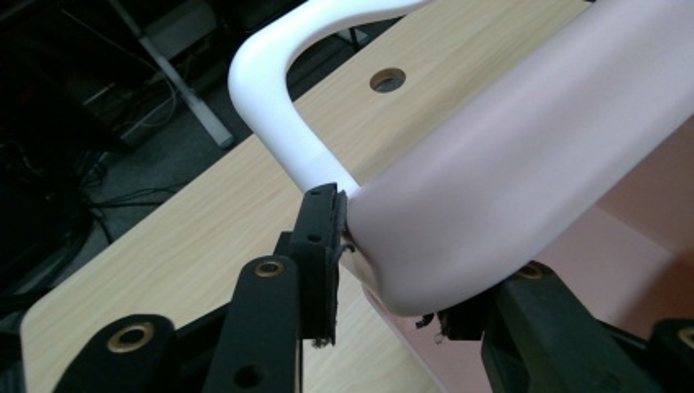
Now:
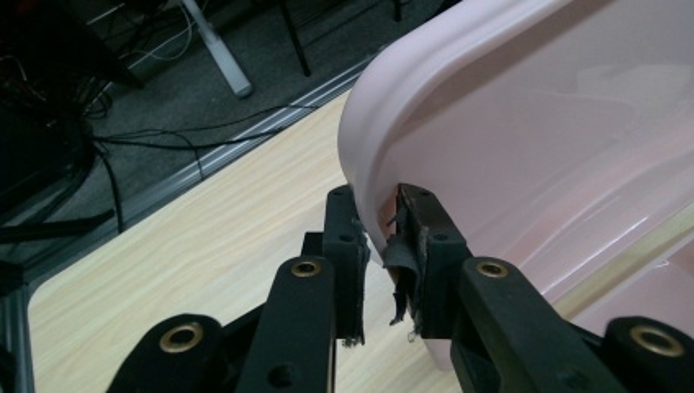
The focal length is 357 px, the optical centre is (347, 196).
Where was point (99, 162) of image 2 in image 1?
[96, 227]
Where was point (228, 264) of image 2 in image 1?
[195, 257]
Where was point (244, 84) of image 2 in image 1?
[226, 136]
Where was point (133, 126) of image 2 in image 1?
[127, 189]
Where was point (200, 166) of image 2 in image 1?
hidden
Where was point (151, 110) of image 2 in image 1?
[143, 172]
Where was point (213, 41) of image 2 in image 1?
[196, 103]
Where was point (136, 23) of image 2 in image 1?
[126, 99]
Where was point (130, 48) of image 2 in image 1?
[121, 121]
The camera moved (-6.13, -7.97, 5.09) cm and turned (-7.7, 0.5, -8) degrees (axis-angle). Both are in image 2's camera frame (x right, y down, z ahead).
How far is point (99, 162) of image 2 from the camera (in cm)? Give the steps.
Same point in image 1: (96, 227)
Lens distortion: small
With the camera's turn undone = (96, 227) rotated by (7.7, -0.5, 8) degrees = (92, 143)
Parallax in y = 143 − 162 = -19 px
Pixels from centre = 143 − 196 = -53 px
Depth = (focal length × move down − pixels from centre × move ahead) ÷ parallax = (357 × (-7.97) − (-53) × 5.09) ÷ (-19) = (-2845.29 − (-269.77)) ÷ (-19) = -2575.52 ÷ (-19) = 135.6 cm
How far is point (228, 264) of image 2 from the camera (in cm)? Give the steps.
Same point in image 1: (195, 257)
Lens distortion: small
With the camera's turn undone = (195, 257) rotated by (7.7, -0.5, 8) degrees = (189, 187)
Parallax in y = 187 − 264 = -77 px
Pixels from centre = 187 − 196 = -9 px
Depth = (focal length × move down − pixels from centre × move ahead) ÷ parallax = (357 × (-7.97) − (-9) × 5.09) ÷ (-77) = (-2845.29 − (-45.81)) ÷ (-77) = -2799.48 ÷ (-77) = 36.4 cm
